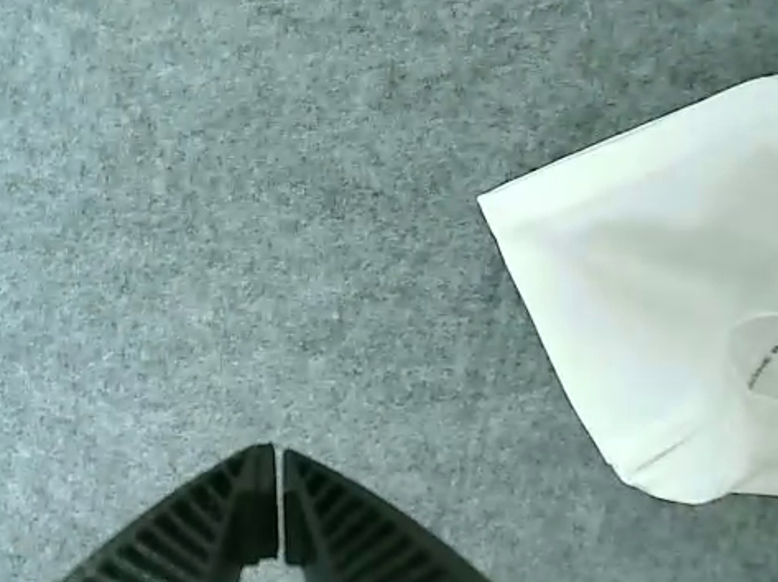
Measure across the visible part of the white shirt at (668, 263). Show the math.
Physical size ≈ 13.0 cm
Endpoints: (660, 119), (682, 502)
Size in the image = √((682 - 660)² + (502 - 119)²) = 384 px
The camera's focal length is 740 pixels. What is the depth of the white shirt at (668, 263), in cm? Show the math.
Distance = focal length × physical size / size in the image = 740 × 13.0 / 384 = 25.1 cm
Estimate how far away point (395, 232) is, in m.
0.277
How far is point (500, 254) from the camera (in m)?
0.269
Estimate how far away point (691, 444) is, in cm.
24.6
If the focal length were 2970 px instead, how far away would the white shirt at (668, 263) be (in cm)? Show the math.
Distance = focal length × physical size / size in the image = 2970 × 13.0 / 384 = 100.5 cm
